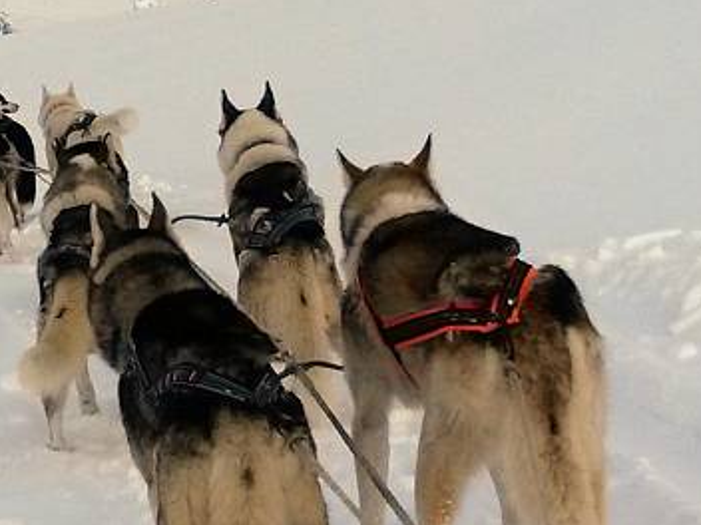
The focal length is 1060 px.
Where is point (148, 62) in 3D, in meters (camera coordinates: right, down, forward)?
(-3.08, -3.07, 15.93)

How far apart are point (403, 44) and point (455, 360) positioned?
10.7 metres

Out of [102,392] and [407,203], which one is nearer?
[407,203]

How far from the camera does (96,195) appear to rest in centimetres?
640

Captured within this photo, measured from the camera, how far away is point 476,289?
357 cm

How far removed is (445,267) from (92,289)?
183cm

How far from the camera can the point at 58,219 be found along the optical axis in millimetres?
6131

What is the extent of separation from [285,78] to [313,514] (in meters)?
10.8

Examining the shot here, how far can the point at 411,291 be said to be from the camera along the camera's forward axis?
3.88 m

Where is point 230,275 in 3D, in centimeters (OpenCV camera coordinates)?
(-94, 10, 833)

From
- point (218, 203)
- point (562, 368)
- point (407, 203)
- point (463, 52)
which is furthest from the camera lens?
point (463, 52)

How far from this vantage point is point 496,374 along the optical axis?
3511mm

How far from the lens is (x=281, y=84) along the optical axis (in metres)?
13.7

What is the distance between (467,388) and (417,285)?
439 millimetres

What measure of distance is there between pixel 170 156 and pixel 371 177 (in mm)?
7439

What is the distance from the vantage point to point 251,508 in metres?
3.43

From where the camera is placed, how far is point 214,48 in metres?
15.9

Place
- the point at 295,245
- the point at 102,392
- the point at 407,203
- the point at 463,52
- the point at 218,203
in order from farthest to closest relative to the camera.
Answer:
the point at 463,52 → the point at 218,203 → the point at 102,392 → the point at 295,245 → the point at 407,203

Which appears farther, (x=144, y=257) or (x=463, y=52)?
(x=463, y=52)

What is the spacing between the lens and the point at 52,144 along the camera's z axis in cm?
910

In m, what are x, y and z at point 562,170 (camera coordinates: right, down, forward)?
(1.69, -0.76, 8.89)

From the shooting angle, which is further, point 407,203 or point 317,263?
point 317,263

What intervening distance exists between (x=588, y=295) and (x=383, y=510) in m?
3.01
